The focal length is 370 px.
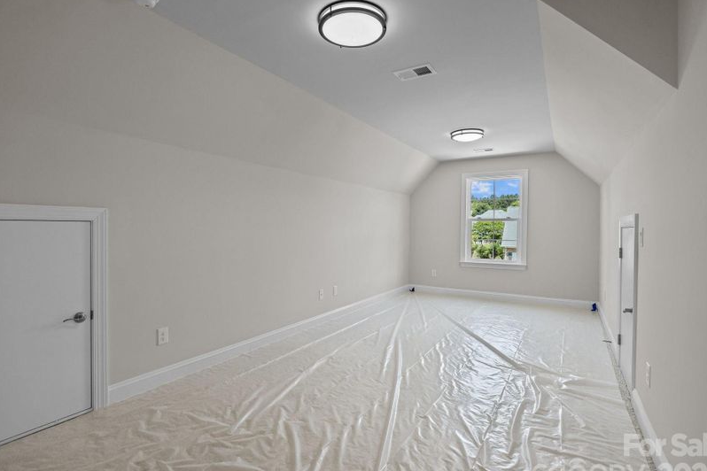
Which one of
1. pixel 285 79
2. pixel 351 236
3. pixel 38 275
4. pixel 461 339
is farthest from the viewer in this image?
pixel 351 236

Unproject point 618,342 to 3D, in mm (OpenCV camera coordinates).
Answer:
(2585, 1042, 3607)

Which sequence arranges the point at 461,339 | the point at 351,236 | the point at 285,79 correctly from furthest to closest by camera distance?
1. the point at 351,236
2. the point at 461,339
3. the point at 285,79

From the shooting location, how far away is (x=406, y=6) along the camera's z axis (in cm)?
225

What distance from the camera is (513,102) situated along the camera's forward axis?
153 inches

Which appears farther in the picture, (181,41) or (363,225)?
(363,225)

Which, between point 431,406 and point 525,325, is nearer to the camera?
point 431,406

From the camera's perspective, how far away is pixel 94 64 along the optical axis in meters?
2.33

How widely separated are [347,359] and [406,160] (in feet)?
12.0

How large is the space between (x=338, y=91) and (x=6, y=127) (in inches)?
97.8

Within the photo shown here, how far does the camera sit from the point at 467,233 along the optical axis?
7.13 metres

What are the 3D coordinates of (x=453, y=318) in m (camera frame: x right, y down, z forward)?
(1.44, 1.20, 5.35)

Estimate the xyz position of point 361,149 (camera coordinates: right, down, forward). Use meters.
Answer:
(0.10, -1.17, 5.09)

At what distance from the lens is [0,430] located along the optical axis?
2231 millimetres

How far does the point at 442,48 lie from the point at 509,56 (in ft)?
1.84

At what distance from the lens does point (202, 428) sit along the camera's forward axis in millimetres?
2438

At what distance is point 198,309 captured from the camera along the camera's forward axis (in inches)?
136

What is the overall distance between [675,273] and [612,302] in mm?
2708

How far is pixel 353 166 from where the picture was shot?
5.34m

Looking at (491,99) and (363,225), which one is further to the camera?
(363,225)

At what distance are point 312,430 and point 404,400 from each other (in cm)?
79

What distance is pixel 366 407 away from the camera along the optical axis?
108 inches

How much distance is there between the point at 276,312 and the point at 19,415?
7.78ft
